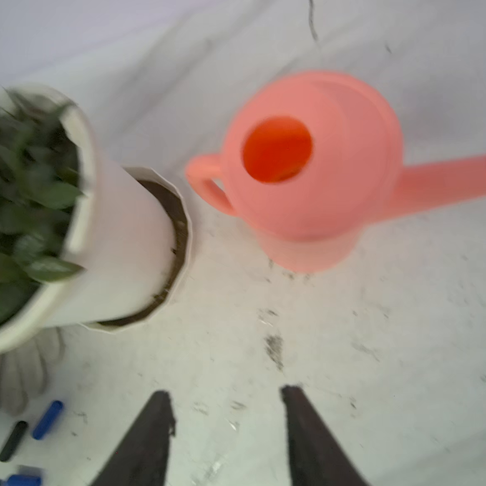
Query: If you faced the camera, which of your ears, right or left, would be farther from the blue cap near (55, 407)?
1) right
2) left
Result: 2)
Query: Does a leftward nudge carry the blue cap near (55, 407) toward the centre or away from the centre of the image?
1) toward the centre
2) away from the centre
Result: 2)
